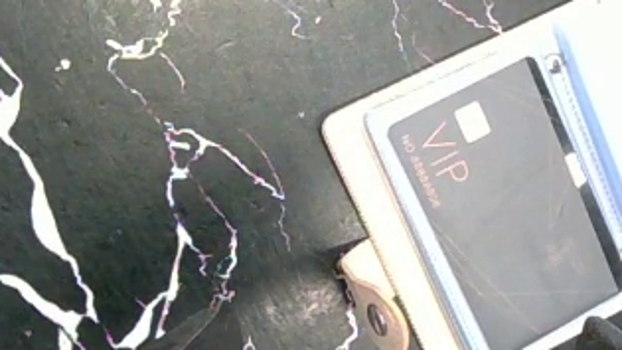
* **the black credit card marked VIP depth (from camera):** 10.7 inches
* **max dimension of the black credit card marked VIP:** 3.3 inches
* **the black credit card marked VIP est. width:** 2.1 inches
